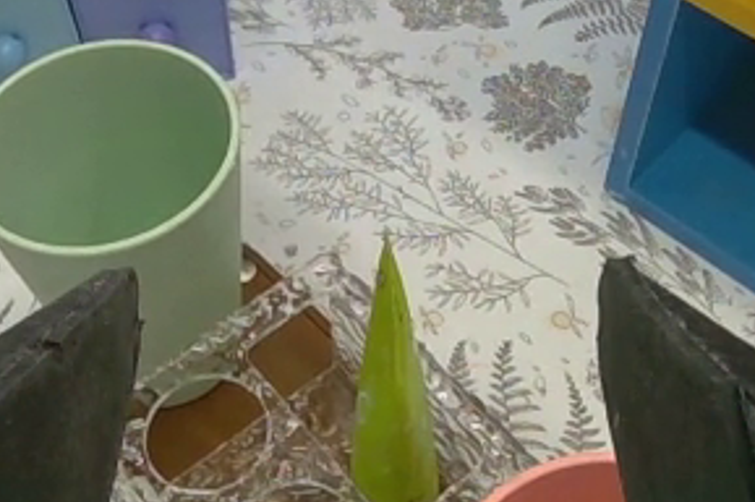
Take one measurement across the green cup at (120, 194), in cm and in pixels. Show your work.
Actual size ≈ 8.5 cm
Edges: (19, 276), (235, 103)
Size in the image = √((235 − 19)² + (276 − 103)²) = 277 px
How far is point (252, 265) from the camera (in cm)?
44.2
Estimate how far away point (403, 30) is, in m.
0.574
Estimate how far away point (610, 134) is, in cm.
52.3
